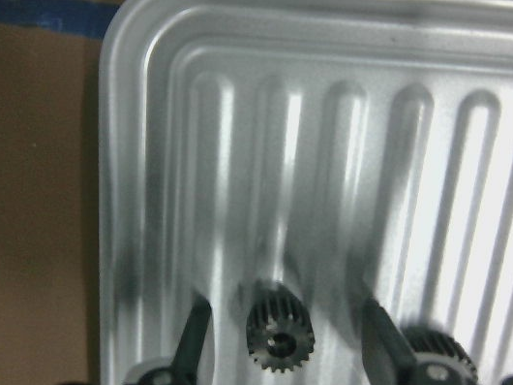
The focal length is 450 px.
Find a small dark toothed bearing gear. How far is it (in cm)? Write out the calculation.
Pixel: (279, 329)
Endpoints: (270, 289), (285, 369)
Size in pixels = √((285 - 270)² + (369 - 289)²) = 81 px
Physical size ≈ 2.5 cm
Depth = focal length × physical size / size in pixels = 450 × 2.5 / 81 = 13.9 cm
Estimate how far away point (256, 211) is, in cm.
14.3
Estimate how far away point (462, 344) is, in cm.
15.5
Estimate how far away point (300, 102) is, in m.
0.14
